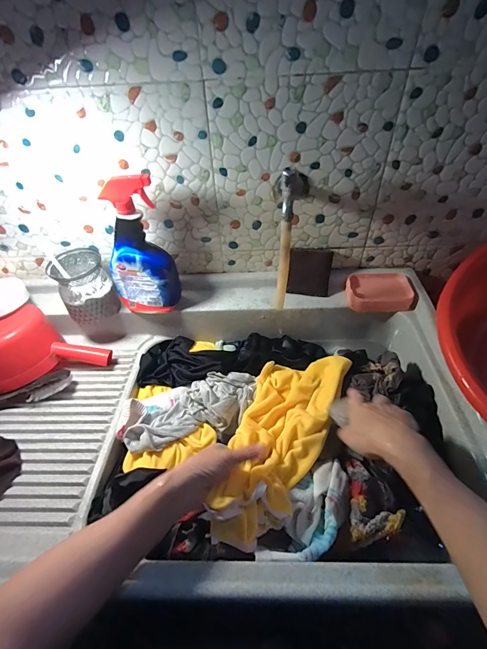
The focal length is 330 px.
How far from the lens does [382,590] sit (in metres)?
0.365

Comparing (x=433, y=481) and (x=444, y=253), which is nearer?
(x=433, y=481)

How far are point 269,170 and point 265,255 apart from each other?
17.9 centimetres

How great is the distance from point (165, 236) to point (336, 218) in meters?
0.347

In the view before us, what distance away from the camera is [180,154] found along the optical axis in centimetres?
56.9

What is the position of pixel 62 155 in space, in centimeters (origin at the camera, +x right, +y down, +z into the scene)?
(-31.6, -29.5, 58.0)

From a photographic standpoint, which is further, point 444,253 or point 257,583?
point 444,253

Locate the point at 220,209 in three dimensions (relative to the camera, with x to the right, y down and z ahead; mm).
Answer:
(-45, -222, 642)

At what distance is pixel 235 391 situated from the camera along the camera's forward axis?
0.625 meters

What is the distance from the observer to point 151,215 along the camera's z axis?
655mm

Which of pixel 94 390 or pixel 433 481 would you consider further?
pixel 94 390

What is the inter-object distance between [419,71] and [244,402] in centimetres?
58.7

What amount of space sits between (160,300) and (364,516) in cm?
51.5

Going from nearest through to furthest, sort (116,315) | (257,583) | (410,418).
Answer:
(257,583) < (410,418) < (116,315)

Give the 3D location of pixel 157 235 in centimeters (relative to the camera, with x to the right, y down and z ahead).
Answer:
(-17.9, -18.4, 68.9)

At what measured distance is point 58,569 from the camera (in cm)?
32.8

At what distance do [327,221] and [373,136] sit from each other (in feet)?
0.525

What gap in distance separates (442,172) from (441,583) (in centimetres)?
60.8

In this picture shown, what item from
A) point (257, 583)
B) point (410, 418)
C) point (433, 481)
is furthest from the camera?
point (410, 418)

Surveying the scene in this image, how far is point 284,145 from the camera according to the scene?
55.4 cm

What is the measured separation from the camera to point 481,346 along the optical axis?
0.668 meters

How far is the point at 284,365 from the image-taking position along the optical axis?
69.9 centimetres

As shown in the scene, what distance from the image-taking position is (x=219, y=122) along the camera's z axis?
0.531 meters
